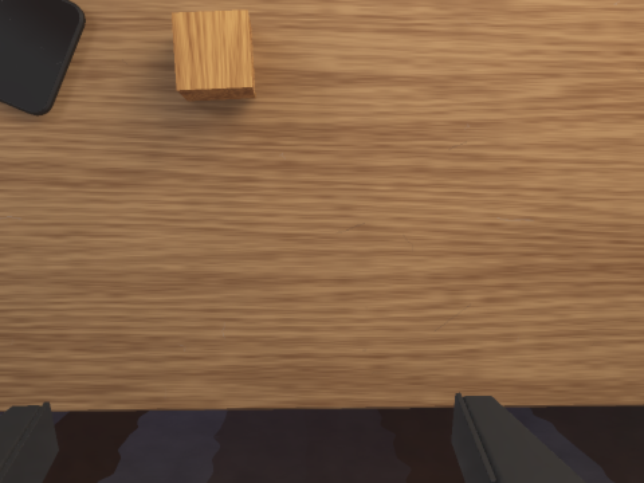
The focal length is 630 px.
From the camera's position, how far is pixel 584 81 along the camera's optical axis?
0.44 m

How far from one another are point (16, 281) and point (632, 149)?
43.1cm

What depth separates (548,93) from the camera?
0.43 metres

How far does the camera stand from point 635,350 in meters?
0.45

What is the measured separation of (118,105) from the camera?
16.41 inches

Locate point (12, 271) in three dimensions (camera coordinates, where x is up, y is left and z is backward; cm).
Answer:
(-2.0, 20.8, -42.1)

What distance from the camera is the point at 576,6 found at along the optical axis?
431mm

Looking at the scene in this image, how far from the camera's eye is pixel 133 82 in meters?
0.42

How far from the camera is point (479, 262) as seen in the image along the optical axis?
0.44 m

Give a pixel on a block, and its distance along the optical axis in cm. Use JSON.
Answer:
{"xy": [213, 55], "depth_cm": 37.4}

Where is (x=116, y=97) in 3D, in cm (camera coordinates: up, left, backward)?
(9.6, 13.7, -41.6)

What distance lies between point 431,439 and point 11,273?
77.7 centimetres

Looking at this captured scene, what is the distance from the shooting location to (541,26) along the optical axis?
43.1 cm

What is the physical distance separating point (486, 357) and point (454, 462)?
1.826 feet

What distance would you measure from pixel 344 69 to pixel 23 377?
0.991 feet
